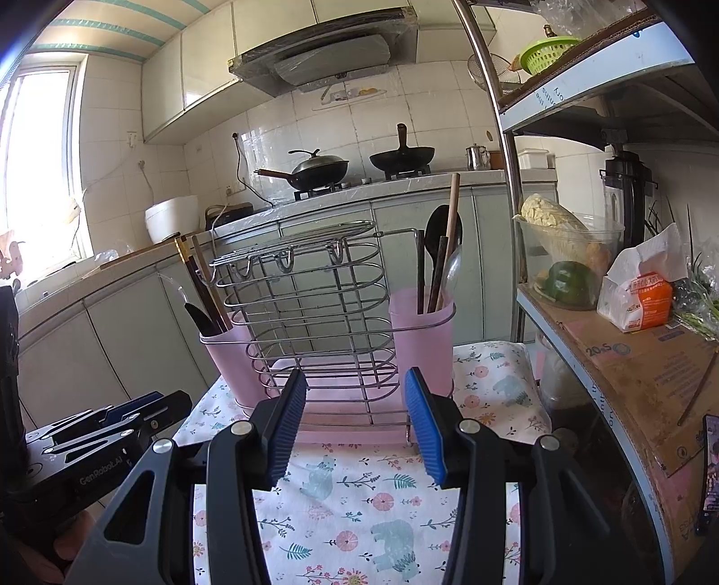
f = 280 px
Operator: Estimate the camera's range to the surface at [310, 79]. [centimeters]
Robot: Around 121.4 cm.
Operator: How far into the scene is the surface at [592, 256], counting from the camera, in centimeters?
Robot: 36.7 cm, roughly.
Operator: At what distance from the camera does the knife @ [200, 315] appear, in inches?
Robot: About 10.8 in.
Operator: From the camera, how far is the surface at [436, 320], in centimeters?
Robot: Roughly 22.0 cm.
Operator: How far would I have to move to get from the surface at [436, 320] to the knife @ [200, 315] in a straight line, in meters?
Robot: I get 0.246 m.
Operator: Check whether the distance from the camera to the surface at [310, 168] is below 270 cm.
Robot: Yep.
